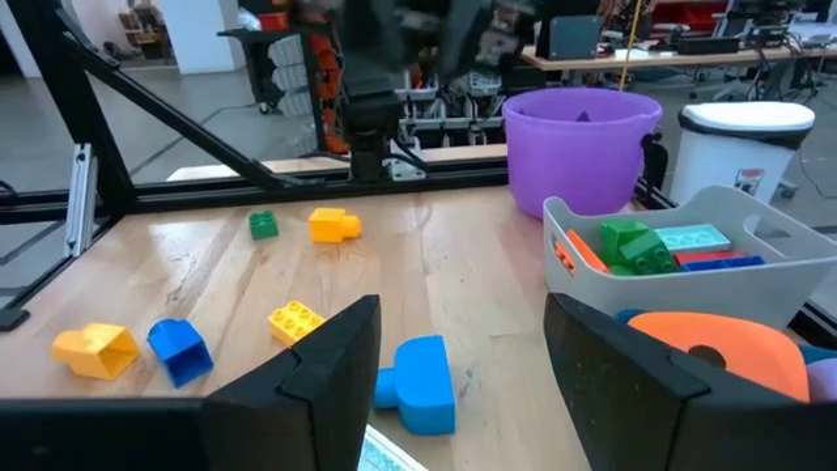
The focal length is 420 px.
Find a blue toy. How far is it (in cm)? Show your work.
Position in the image: (413, 387)
Edge pixels: (408, 340), (417, 434)
Span in pixels = sqrt((417 - 408)^2 + (434 - 340)^2) = 94 px
True span: about 6.5 cm
Depth = focal length * true span / span in pixels = 420 * 6.5 / 94 = 29.0 cm
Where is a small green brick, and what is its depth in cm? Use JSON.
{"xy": [263, 221], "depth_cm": 52.9}
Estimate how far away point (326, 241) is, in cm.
51.2
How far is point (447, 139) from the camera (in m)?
2.16
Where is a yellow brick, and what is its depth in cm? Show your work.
Position in the image: (292, 319)
Edge pixels: (273, 335), (310, 308)
Span in pixels = sqrt((310 - 273)^2 + (335 - 308)^2) = 46 px
True span: about 3.8 cm
Depth = focal length * true span / span in pixels = 420 * 3.8 / 46 = 34.7 cm
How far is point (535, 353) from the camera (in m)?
0.34
